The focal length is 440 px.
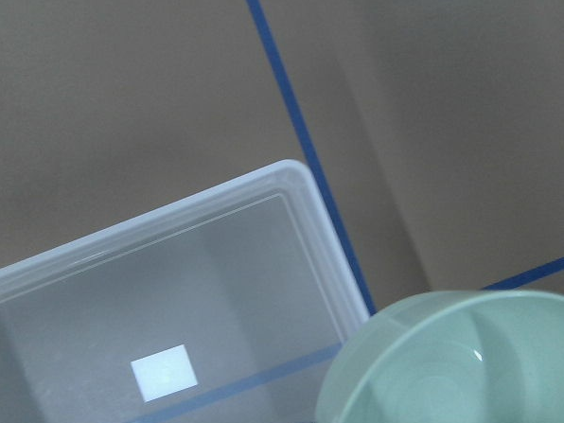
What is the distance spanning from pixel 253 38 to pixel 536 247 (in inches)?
11.33

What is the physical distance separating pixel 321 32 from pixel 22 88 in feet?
0.787

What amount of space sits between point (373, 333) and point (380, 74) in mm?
239

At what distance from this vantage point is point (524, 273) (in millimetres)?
362

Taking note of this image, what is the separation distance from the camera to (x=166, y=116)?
35.0 centimetres

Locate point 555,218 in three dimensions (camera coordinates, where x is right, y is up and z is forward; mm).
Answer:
(227, -5, 362)

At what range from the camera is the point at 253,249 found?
353 millimetres

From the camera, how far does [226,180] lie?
1.152 feet

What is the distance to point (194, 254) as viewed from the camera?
35.2 cm

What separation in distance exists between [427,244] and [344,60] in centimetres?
16.4

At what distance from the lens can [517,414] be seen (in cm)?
19.7

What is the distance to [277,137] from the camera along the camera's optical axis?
352 mm

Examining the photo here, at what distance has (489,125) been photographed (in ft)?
1.176

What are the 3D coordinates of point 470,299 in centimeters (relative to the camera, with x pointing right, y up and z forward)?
(7.9, -3.7, 18.4)

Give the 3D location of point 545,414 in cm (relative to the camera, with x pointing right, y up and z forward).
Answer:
(11.5, -8.8, 19.0)

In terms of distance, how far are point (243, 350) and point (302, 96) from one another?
0.210m

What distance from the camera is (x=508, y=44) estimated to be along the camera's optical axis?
0.358 m

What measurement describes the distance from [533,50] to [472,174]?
11.4cm
